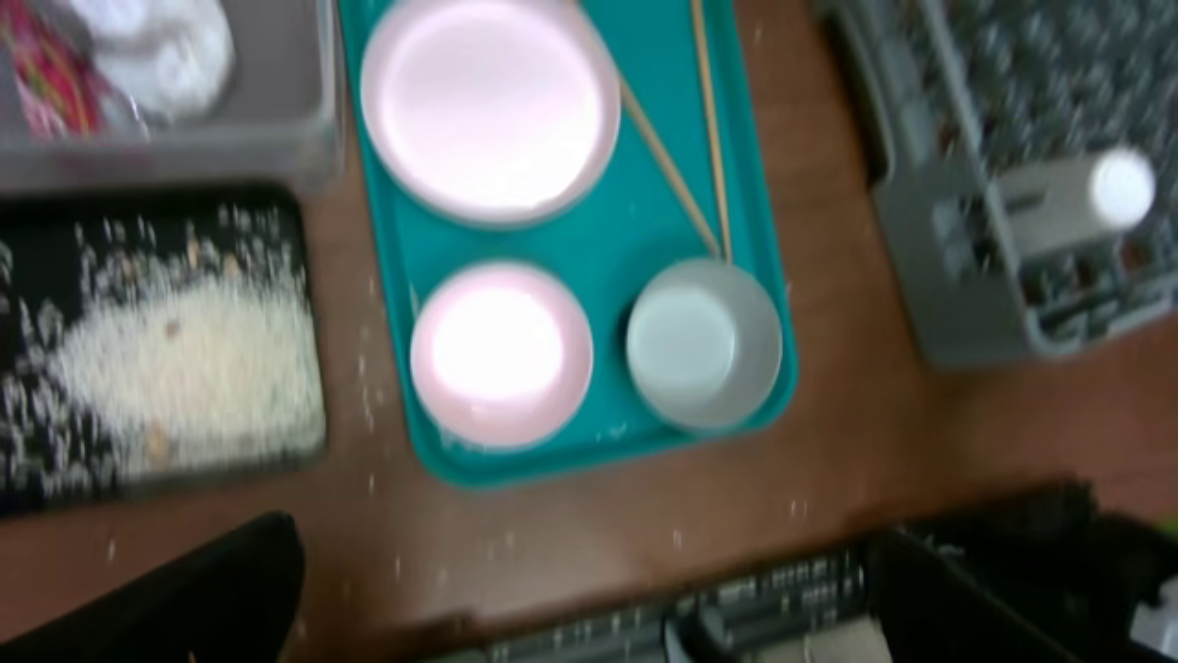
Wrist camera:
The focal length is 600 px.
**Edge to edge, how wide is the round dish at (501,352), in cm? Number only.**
12.1

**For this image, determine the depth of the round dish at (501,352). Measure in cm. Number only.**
43.3

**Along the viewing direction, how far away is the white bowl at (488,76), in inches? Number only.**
17.6

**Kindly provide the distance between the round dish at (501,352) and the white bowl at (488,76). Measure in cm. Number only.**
20.7

